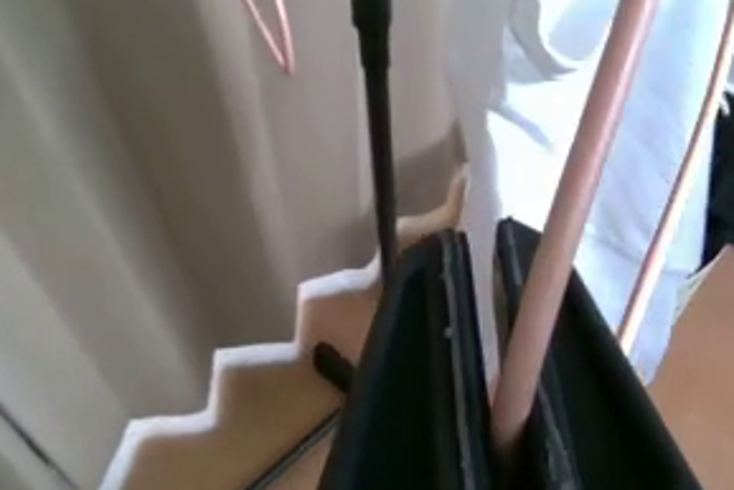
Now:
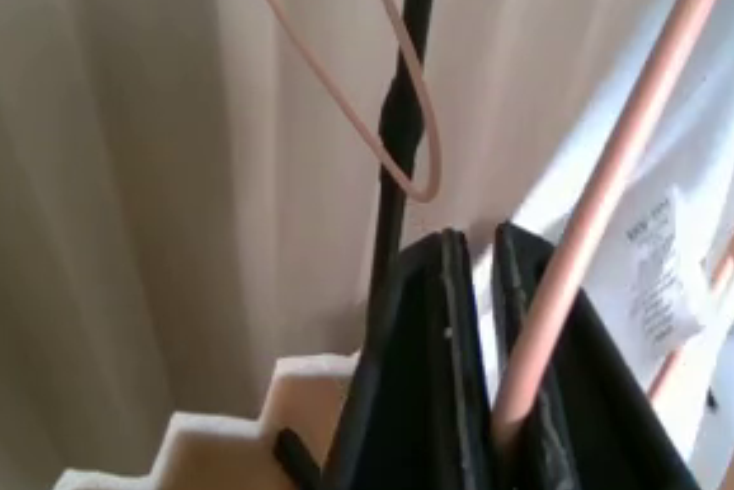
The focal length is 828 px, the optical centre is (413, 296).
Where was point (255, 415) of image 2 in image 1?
[289, 337]
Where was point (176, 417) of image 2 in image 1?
[218, 354]
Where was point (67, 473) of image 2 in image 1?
[132, 423]
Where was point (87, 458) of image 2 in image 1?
[148, 406]
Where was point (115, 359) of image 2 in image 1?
[150, 298]
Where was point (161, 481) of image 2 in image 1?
[217, 413]
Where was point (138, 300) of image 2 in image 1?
[160, 238]
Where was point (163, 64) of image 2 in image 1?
[138, 6]
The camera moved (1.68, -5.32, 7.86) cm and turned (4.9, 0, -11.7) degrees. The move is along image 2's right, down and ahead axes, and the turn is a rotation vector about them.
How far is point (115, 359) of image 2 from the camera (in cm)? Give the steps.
Match in image 1: (150, 298)
Lens distortion: small
Corrected for the turn = (150, 298) rotated by (-4.9, 0, 11.7) degrees = (148, 315)
Disparity in y = 315 - 359 = -44 px
Pixels from centre = 315 - 296 = 19 px
Depth = (focal length * move down - pixels from centre * move ahead) / disparity = (828 * (-5.32) - 19 * 7.86) / (-44) = (-4404.96 - 149.34) / (-44) = -4554.3 / (-44) = 103.5 cm
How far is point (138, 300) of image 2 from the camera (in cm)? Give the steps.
Match in image 1: (160, 238)
Lens distortion: small
Corrected for the turn = (160, 238) rotated by (-4.9, 0, 11.7) degrees = (171, 259)
Disparity in y = 259 - 300 = -41 px
Pixels from centre = 259 - 296 = -37 px
Depth = (focal length * move down - pixels from centre * move ahead) / disparity = (828 * (-5.32) - (-37) * 7.86) / (-41) = (-4404.96 - (-290.82)) / (-41) = -4114.14 / (-41) = 100.3 cm
